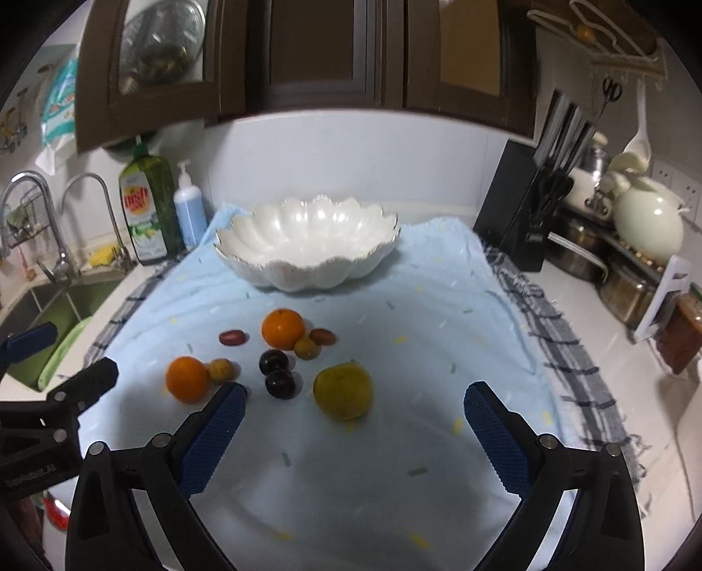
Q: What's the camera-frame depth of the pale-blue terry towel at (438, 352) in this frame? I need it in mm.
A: 272mm, roughly.
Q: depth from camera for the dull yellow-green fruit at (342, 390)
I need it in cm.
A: The camera is 19.4cm from the dull yellow-green fruit at (342, 390).
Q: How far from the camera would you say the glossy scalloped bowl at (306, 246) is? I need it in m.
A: The glossy scalloped bowl at (306, 246) sits about 0.461m away.
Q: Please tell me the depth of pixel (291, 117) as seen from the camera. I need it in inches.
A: The camera is 16.3in from pixel (291, 117).
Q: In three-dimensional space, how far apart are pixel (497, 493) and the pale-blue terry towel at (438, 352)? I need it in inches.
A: Roughly 6.2in.
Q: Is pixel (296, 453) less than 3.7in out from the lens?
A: no
